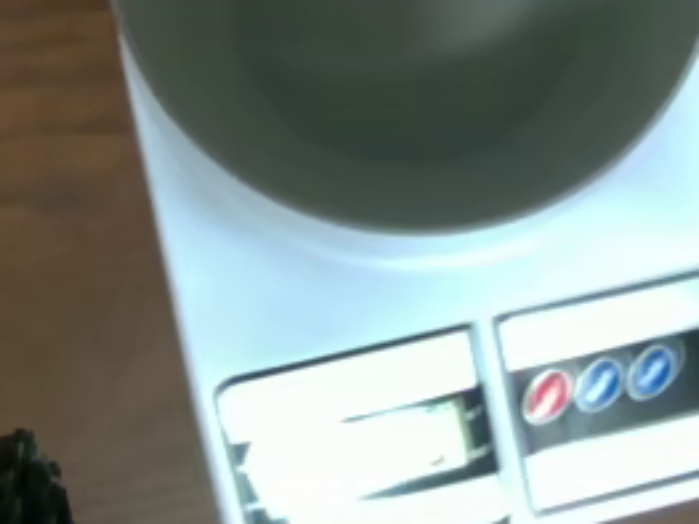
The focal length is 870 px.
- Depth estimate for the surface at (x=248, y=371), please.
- 225 millimetres
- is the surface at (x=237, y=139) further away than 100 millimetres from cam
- yes
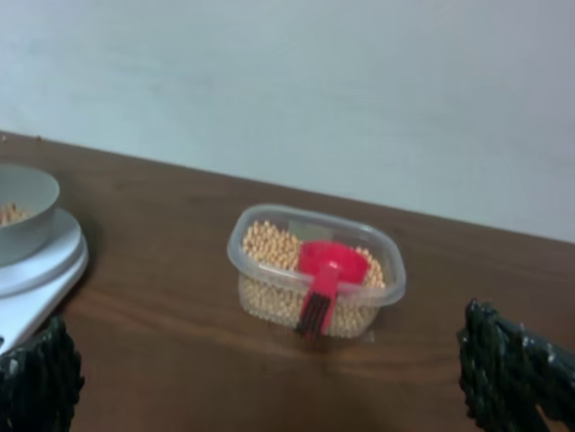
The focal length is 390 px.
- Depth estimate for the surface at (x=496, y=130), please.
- 584 millimetres
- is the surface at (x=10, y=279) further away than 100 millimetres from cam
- yes
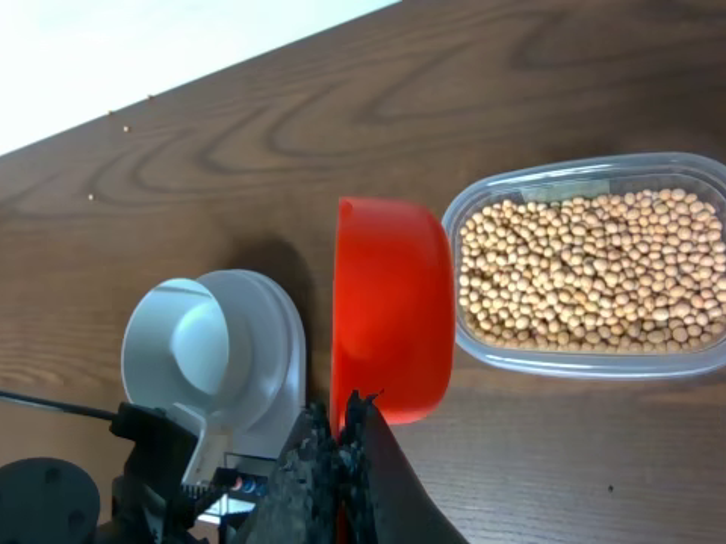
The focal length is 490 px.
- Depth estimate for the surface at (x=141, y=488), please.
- 310 millimetres
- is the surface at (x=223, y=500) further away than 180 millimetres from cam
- yes
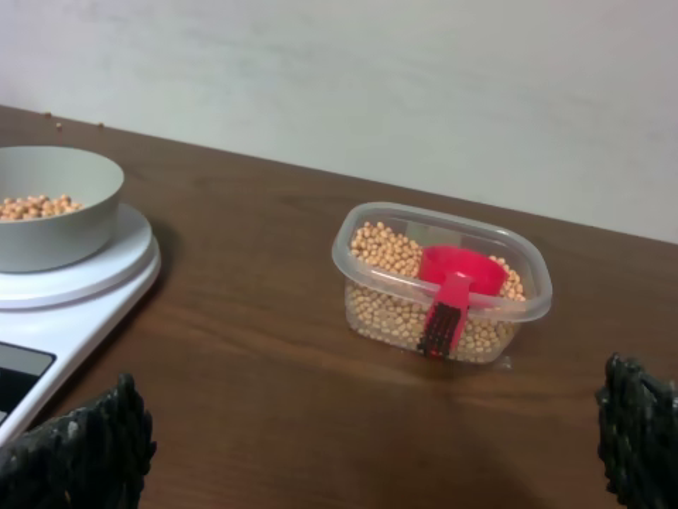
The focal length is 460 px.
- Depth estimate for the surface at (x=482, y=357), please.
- 332 millimetres
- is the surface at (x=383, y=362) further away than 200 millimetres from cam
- yes
